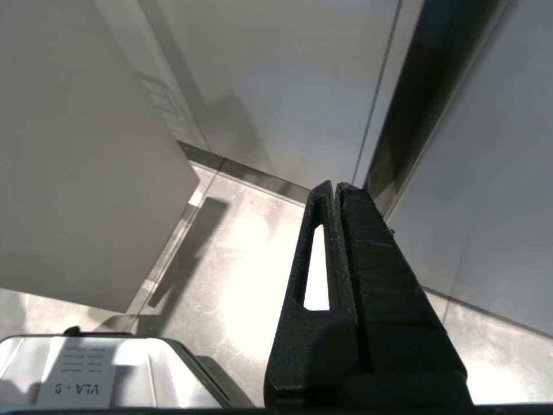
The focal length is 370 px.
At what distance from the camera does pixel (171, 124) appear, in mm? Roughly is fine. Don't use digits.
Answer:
seven hundred sixty-four millimetres
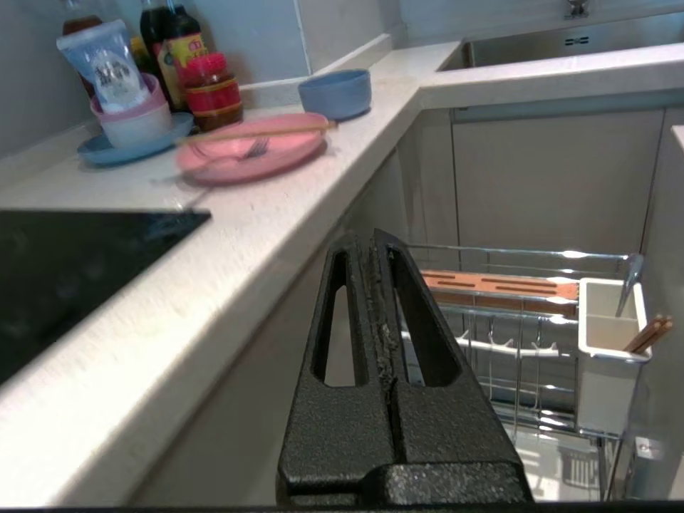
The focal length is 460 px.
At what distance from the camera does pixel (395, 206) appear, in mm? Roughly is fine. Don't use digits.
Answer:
eight hundred sixty-eight millimetres
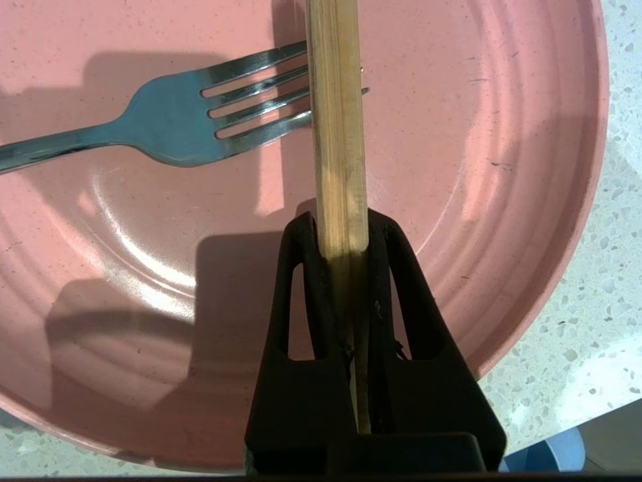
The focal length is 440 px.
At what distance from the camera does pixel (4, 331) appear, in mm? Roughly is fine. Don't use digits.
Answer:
one hundred thirteen millimetres
